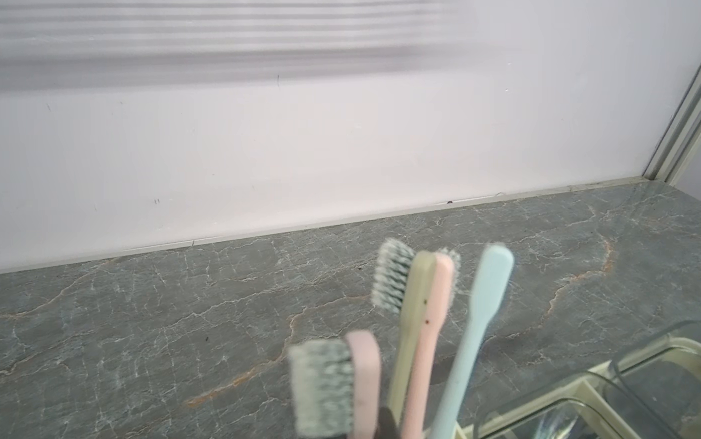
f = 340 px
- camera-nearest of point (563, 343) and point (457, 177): Point (563, 343).
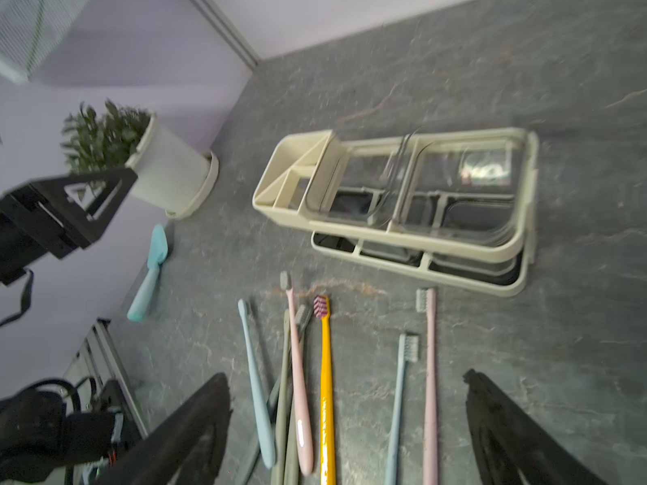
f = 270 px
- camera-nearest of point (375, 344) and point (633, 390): Point (633, 390).
